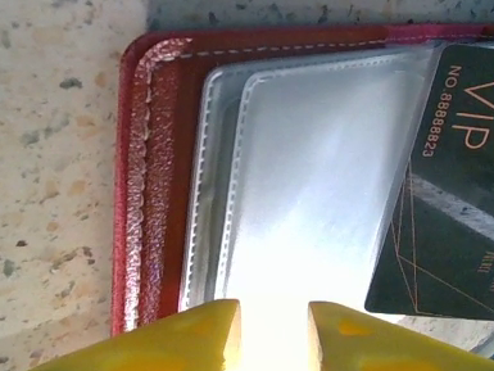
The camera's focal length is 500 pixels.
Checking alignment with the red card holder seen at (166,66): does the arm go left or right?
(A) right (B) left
(B) left
